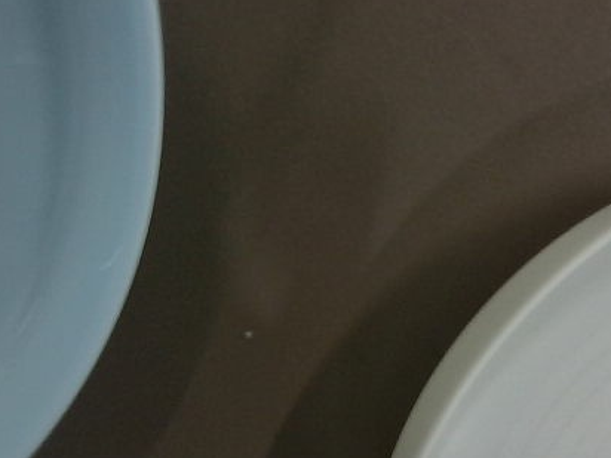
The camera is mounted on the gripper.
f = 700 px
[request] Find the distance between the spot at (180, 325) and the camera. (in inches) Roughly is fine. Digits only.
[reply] 5
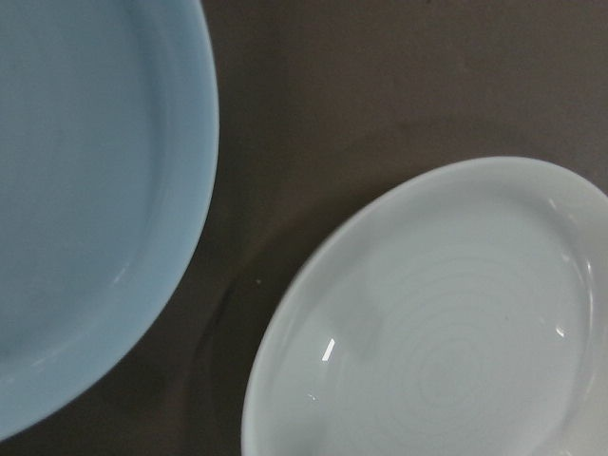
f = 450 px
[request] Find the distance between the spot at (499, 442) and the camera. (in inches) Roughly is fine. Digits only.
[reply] 9
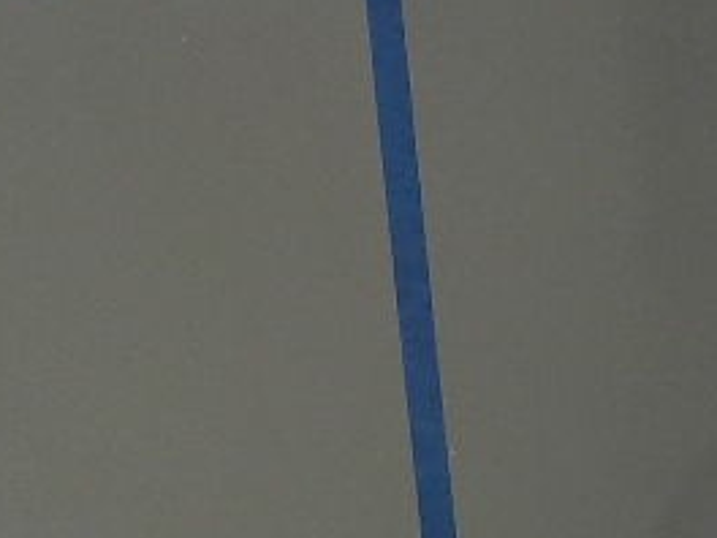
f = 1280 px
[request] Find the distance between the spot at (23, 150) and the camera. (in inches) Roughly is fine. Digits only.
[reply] 14
